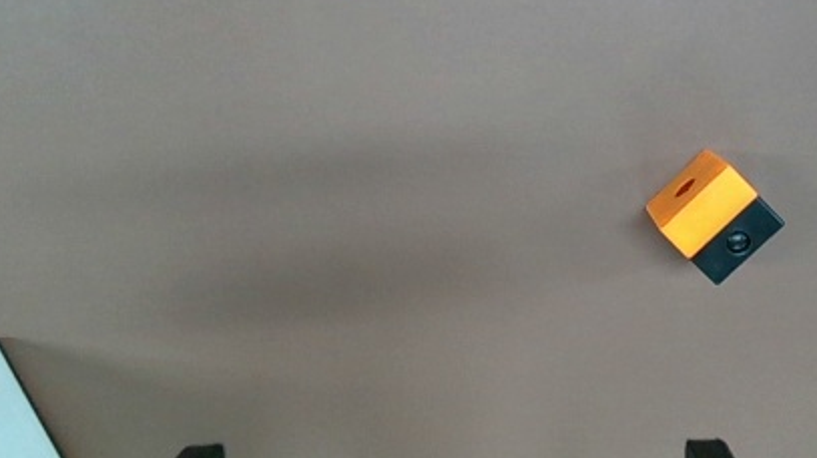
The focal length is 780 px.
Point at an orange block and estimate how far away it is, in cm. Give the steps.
Position in the image: (707, 193)
Opposite edges: (665, 236), (733, 170)
Apparent size = sqrt((733 - 665)^2 + (236 - 170)^2) = 95 px
Actual size ≈ 7.1 cm
Depth = focal length * actual size / apparent size = 780 * 7.1 / 95 = 58.3 cm
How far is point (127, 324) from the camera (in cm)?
68.8
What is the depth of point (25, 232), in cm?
67.1
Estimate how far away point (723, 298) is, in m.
0.678
